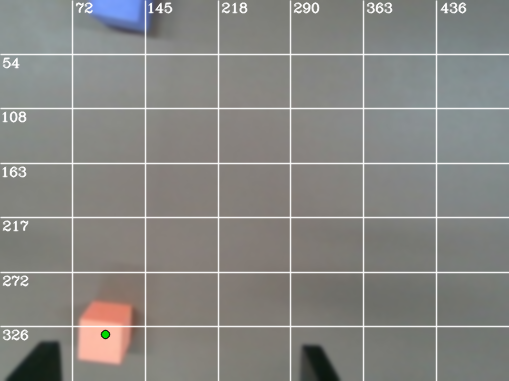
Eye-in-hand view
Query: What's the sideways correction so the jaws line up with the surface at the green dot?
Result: left 13.2 centimeters
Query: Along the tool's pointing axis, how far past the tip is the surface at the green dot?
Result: roughly 38.4 centimeters
